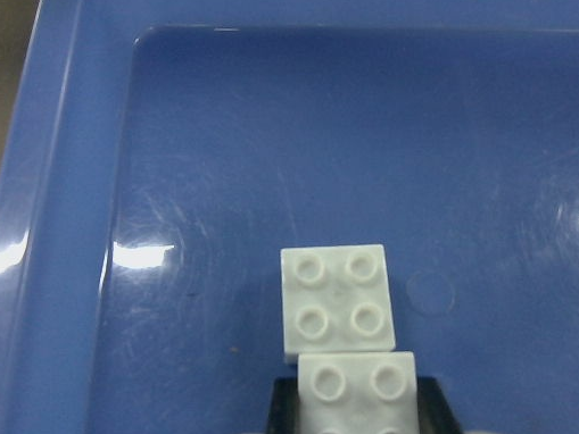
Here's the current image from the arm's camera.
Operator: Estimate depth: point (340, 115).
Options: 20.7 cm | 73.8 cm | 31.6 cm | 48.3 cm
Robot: 20.7 cm
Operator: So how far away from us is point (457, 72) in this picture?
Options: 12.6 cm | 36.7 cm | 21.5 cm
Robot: 21.5 cm
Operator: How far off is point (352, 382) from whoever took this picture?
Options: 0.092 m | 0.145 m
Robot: 0.145 m
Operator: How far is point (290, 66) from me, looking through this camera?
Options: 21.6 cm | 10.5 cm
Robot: 21.6 cm
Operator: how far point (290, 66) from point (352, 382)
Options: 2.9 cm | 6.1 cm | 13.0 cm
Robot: 13.0 cm
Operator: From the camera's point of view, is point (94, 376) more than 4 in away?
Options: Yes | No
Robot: Yes
